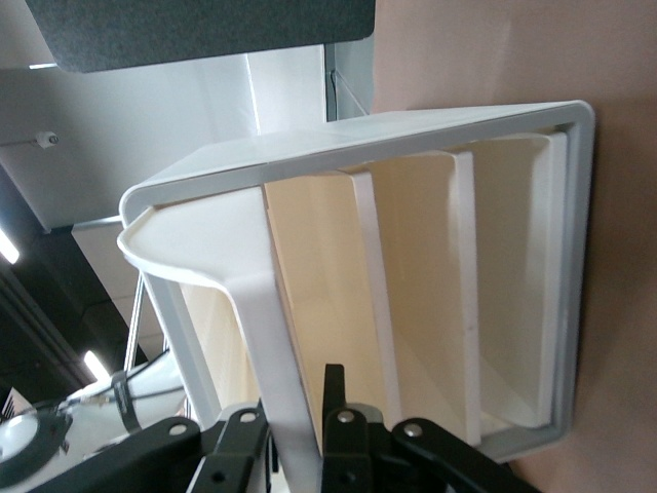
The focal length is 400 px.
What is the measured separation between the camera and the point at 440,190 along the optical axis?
0.921ft

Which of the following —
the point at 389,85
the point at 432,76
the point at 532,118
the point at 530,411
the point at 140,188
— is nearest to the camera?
the point at 140,188

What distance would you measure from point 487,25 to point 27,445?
0.606 meters

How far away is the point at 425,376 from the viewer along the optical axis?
0.378 meters

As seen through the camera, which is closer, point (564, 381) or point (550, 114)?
point (550, 114)

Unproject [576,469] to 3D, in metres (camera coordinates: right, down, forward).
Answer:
(0.213, 0.191, 0.344)

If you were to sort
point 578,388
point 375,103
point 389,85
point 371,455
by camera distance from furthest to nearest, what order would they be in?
point 375,103, point 389,85, point 578,388, point 371,455

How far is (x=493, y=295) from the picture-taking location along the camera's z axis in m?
0.375

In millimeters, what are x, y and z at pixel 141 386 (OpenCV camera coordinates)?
(-228, 162, 473)

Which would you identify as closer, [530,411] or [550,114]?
[550,114]

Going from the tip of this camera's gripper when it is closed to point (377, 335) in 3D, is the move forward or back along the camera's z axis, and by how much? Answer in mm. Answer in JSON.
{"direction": "forward", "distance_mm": 119}

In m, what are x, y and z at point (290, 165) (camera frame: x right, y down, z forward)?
(-0.023, -0.048, 0.223)

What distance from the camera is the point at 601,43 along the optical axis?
24.5 centimetres

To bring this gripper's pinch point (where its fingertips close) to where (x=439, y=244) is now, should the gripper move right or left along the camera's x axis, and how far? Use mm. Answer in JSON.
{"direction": "right", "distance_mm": 93}

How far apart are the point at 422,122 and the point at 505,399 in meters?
0.269

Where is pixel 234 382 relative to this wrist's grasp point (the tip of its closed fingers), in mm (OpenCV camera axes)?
(-70, 47, 164)

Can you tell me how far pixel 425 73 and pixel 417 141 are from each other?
0.301 metres

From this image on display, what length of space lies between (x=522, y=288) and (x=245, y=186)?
24.6 cm

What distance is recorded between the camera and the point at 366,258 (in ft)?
0.853

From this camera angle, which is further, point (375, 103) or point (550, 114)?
point (375, 103)

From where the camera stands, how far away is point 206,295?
0.975 feet

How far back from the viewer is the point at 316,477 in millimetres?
127

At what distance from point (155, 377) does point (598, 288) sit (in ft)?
1.532

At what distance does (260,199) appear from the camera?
0.204 meters

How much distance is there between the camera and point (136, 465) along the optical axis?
95mm

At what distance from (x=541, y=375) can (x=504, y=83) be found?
0.250 m

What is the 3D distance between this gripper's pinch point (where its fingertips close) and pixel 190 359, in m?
0.115
